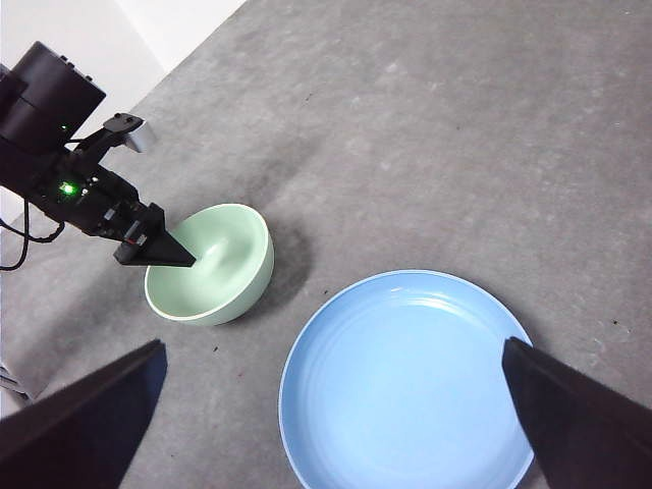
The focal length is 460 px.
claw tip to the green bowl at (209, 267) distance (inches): 16
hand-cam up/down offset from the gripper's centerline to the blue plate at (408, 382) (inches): 6 down
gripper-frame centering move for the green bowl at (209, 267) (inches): 6 left, 6 down
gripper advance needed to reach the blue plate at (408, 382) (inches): 8
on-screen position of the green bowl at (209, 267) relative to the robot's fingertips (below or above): above
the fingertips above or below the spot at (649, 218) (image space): below
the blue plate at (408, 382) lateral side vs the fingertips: right
